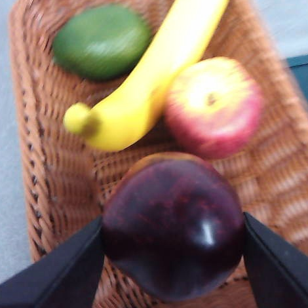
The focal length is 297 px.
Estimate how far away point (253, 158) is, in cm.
24.4
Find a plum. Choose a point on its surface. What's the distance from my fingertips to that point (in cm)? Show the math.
Where the fingertips would meet: at (177, 222), depth ≈ 12.3 cm
Plum: at (171, 225), depth ≈ 9.4 cm
Ahead = object depth - fingertip depth = 9.4 - 12.3 = -2.9 cm
Right of the fingertips ≈ -0.2 cm
Down from the fingertips ≈ -0.6 cm
Total distance = sqrt(ahead^2 + right^2 + down^2) = sqrt((-2.9)^2 + (-0.2)^2 + (-0.6)^2) = 3.0 cm
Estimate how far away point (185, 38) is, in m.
0.227
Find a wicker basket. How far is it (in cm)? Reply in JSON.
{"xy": [32, 163], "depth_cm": 19.2}
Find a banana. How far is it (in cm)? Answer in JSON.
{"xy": [150, 79], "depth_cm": 22.3}
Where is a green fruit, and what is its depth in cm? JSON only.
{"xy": [102, 41], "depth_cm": 23.1}
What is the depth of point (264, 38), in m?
0.233
